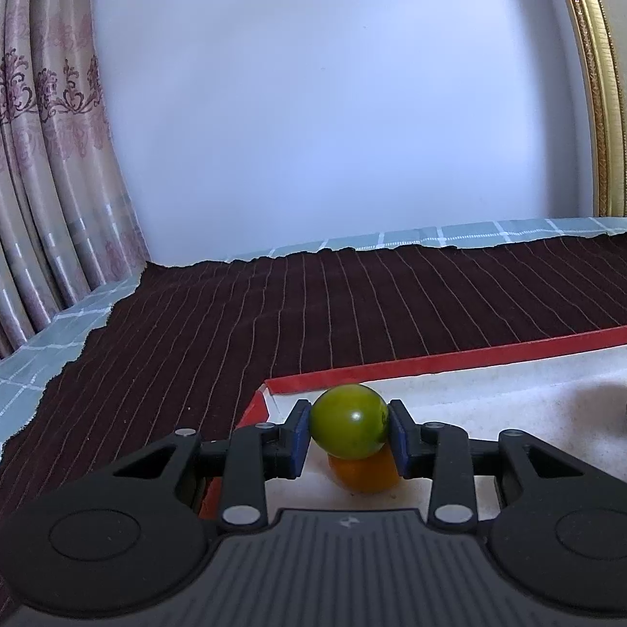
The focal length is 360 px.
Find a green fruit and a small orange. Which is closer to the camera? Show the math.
Green fruit: at (347, 417), depth ≈ 13.1 cm
Small orange: at (374, 474), depth ≈ 16.0 cm
Comparison: 13.1 < 16.0
Closer: green fruit
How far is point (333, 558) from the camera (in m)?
0.050
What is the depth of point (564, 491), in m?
0.059
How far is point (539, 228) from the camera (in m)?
0.468
